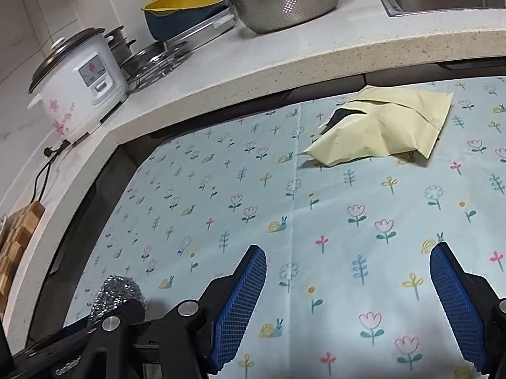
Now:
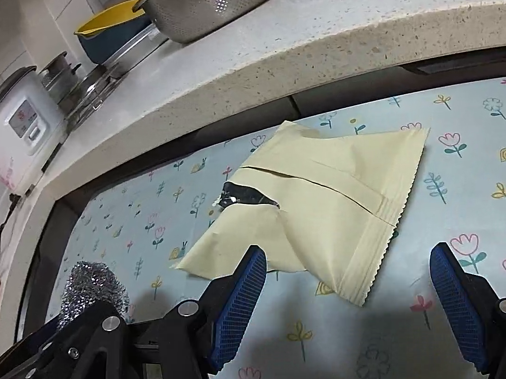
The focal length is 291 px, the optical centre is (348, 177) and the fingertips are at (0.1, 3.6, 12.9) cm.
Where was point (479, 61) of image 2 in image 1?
[484, 64]
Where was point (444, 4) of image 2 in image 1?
[465, 28]
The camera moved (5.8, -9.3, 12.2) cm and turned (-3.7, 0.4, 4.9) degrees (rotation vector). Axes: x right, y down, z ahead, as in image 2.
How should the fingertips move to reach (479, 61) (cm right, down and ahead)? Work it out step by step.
Same point in image 1: (484, 64)
Lens distortion: too large to triangulate
Estimated depth: about 21.5 cm
Right of the camera: about 11.2 cm
Down from the camera: about -9.8 cm
Offset = (right, down, depth) - fingertips = (11.2, -9.8, 21.5) - (0.1, 3.6, 12.9) = (11.1, -13.4, 8.6) cm
Would the fingertips close on that exact spot? no
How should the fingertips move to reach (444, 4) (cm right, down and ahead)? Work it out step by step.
Same point in image 1: (465, 28)
Lens distortion: too large to triangulate
Estimated depth: about 18.9 cm
Right of the camera: about 7.5 cm
Down from the camera: about -13.5 cm
Offset = (right, down, depth) - fingertips = (7.5, -13.5, 18.9) - (0.1, 3.6, 12.9) = (7.4, -17.1, 6.0) cm
Would the fingertips close on that exact spot? no
